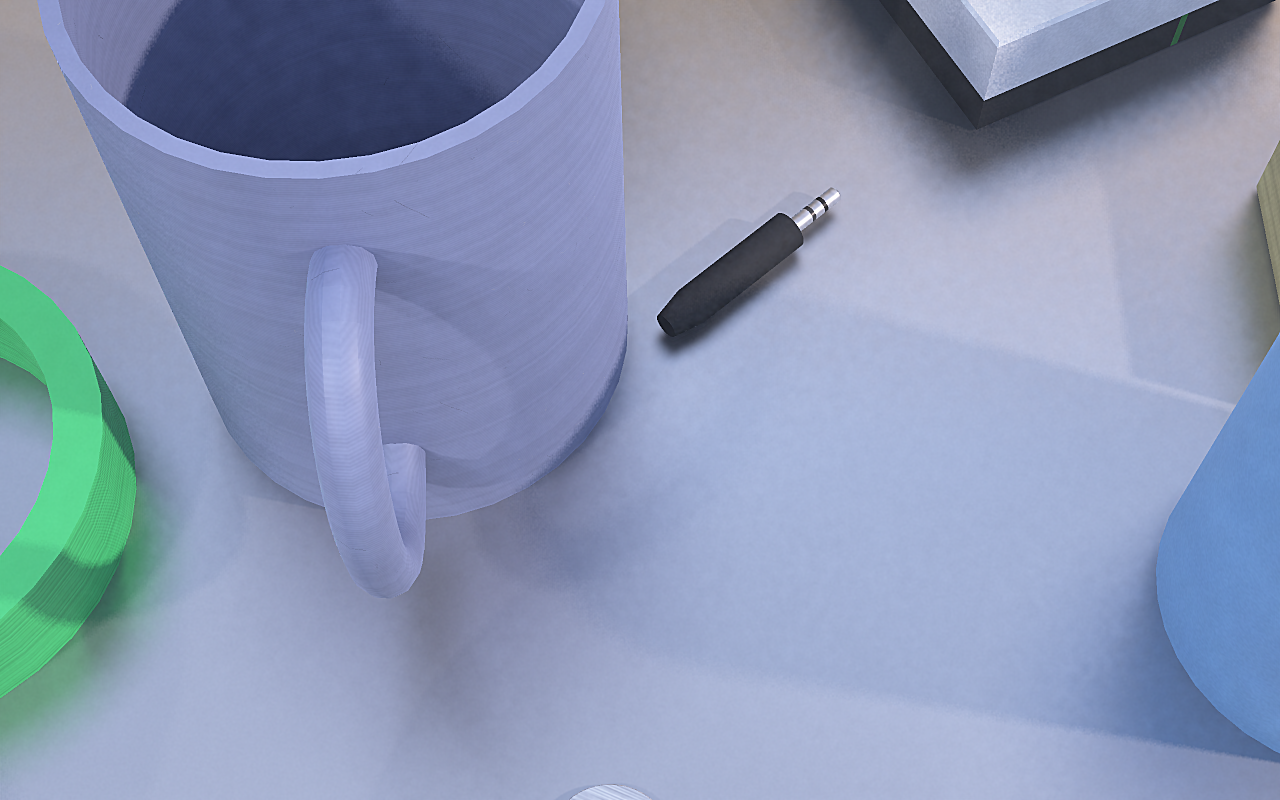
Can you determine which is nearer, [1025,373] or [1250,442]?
[1250,442]

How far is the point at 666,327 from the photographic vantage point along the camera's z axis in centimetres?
35.9

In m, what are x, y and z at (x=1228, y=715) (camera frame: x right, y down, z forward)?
(0.107, 0.058, 0.321)

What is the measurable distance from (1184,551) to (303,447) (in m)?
0.16

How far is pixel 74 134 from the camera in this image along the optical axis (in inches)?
15.30

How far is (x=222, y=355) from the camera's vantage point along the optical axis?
0.30m

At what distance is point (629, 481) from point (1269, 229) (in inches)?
5.76

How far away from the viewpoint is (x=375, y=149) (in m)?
0.37

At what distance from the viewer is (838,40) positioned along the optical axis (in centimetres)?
40.0

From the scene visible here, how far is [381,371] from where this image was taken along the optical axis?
0.956 ft

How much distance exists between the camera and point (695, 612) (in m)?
0.33

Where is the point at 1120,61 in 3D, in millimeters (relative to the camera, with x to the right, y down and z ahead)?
(107, -76, 392)

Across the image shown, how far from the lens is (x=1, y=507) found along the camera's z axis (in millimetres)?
345

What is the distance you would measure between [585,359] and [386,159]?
89mm

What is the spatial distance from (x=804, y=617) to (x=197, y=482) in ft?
0.40

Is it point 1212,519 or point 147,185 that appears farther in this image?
point 1212,519

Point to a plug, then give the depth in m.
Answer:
(741, 267), 0.360 m

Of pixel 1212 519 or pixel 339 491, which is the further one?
pixel 1212 519
